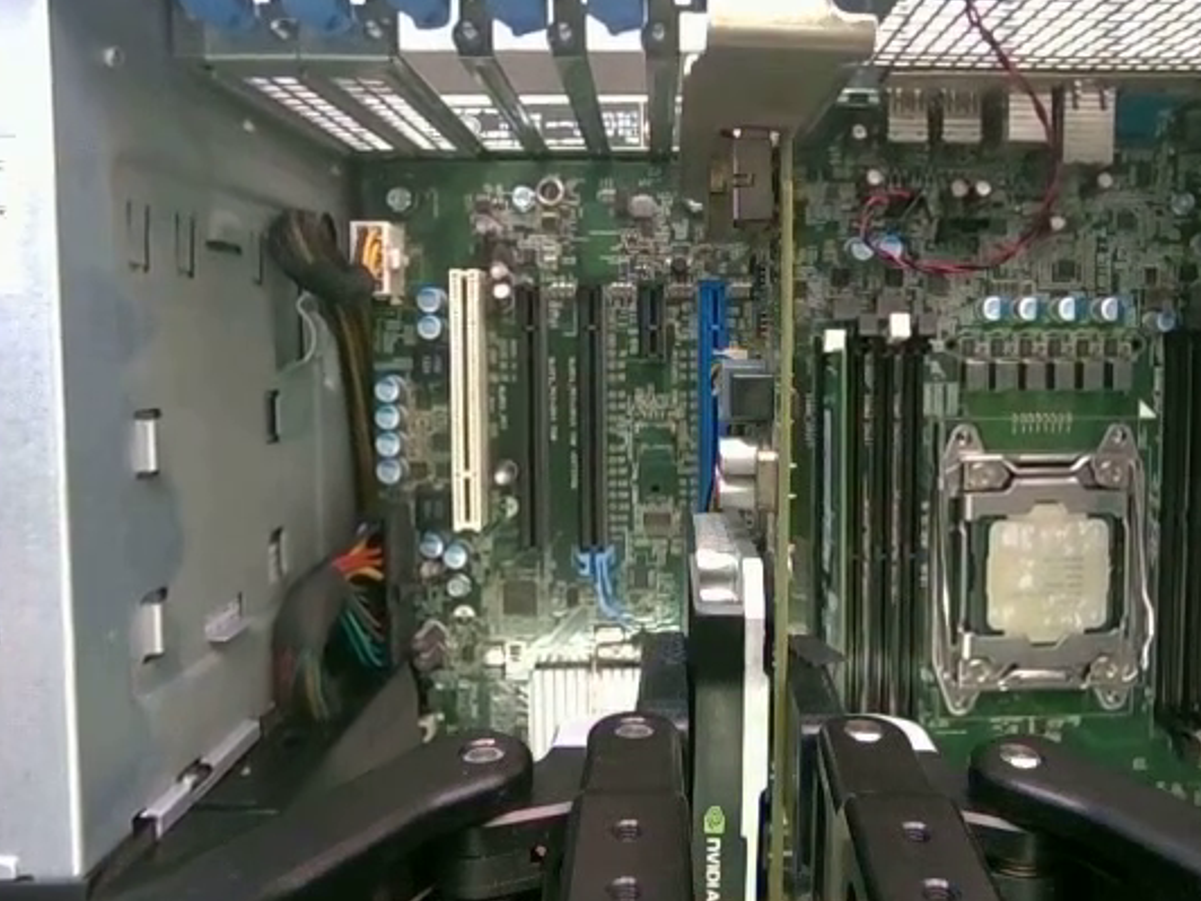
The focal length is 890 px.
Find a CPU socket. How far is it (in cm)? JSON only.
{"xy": [1041, 604], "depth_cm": 30.7}
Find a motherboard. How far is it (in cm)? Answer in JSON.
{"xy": [1037, 416], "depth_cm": 31.0}
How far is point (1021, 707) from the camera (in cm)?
31.5
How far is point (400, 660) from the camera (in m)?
0.287
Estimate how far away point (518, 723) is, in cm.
30.7
